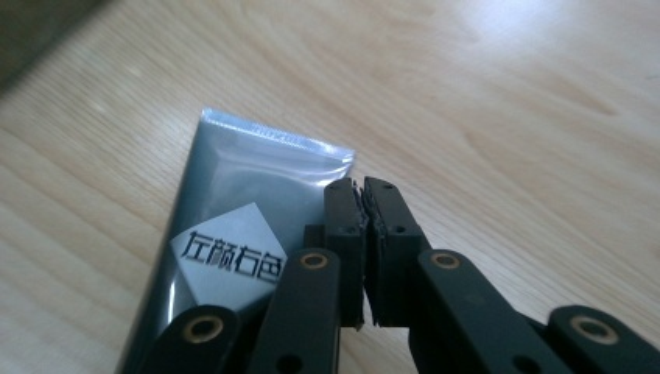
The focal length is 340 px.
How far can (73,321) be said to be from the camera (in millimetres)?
113

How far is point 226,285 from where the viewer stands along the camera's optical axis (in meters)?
0.10

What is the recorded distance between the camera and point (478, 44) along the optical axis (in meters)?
0.16

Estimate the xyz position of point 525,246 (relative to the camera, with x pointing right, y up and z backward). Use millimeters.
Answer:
(79, -24, -135)

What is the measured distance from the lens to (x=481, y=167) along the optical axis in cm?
14.5

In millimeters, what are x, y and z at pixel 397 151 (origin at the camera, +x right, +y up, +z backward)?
(29, 15, -143)

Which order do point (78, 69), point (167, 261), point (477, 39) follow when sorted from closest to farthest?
point (167, 261)
point (78, 69)
point (477, 39)

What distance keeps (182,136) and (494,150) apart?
0.13 m

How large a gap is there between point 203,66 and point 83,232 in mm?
81

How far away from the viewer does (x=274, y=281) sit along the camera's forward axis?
0.327 ft

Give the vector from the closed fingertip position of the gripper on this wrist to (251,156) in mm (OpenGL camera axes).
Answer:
(-37, 17, -10)

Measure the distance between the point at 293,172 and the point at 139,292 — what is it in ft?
0.23

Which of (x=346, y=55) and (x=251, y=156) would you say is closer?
(x=251, y=156)

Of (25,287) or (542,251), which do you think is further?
(542,251)

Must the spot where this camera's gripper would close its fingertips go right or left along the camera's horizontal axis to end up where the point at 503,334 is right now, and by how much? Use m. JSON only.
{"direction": "right", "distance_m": 0.017}

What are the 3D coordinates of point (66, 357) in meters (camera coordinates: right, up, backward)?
(-0.086, -0.056, -0.110)

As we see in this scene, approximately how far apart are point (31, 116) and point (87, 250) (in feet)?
0.20

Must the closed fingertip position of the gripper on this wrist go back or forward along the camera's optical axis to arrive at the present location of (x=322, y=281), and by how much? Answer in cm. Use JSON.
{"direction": "back", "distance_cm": 4.8}

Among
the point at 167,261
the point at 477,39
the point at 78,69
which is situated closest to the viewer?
the point at 167,261

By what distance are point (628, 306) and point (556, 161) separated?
2.47 inches

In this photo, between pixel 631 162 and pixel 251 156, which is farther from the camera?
pixel 631 162

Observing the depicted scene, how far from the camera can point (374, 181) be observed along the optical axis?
10.1 cm

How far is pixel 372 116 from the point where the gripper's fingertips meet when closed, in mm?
52

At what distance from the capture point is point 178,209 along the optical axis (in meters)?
0.11

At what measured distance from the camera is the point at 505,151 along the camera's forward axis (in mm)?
148

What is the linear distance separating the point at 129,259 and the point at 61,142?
0.06m

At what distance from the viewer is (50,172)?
0.13 meters
